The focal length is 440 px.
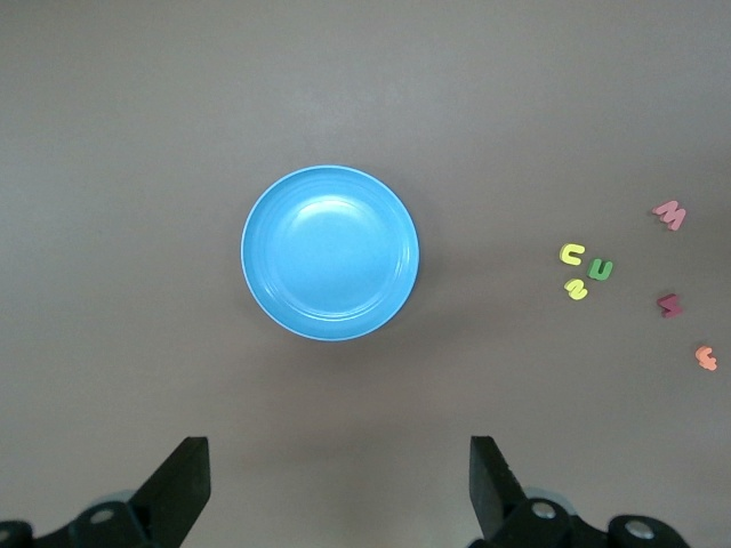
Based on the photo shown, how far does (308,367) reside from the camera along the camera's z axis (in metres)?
0.546

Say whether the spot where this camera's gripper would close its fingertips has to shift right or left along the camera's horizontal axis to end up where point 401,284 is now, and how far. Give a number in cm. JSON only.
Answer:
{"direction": "right", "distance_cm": 4.7}

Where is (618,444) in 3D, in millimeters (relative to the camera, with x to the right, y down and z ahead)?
(323, 214, 568)

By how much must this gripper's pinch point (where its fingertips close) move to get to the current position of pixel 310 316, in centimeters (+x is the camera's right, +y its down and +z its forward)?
(-5.9, -1.8, 35.5)

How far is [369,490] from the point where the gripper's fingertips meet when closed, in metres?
0.470

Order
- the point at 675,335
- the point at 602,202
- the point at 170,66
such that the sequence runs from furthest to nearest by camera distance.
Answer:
the point at 675,335
the point at 602,202
the point at 170,66

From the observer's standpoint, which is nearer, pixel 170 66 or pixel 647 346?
pixel 170 66

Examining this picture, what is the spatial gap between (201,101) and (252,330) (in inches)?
10.47

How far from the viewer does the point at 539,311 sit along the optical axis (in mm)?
531

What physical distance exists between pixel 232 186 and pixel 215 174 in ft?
0.076

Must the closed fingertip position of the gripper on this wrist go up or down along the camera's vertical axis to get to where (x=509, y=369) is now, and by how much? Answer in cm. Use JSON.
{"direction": "down", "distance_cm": 4.9}

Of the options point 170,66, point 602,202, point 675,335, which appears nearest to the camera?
point 170,66

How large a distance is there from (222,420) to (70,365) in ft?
0.652

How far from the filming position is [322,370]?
546mm

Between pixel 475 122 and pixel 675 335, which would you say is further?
pixel 675 335

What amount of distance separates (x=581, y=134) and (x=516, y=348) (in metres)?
0.258

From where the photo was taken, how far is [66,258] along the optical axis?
20.36 inches

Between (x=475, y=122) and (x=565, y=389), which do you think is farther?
(x=565, y=389)

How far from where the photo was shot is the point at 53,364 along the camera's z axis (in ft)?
1.788

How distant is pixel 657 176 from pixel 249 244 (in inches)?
18.37

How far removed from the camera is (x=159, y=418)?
1.835ft

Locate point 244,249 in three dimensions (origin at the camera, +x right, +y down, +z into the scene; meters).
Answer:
(-0.138, -0.033, 0.492)

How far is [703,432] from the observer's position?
0.565m

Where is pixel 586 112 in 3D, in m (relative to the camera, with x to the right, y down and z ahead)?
(0.238, -0.183, 0.482)

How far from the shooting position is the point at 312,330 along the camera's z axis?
51.4 centimetres

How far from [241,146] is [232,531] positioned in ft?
1.646

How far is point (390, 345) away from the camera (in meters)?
0.540
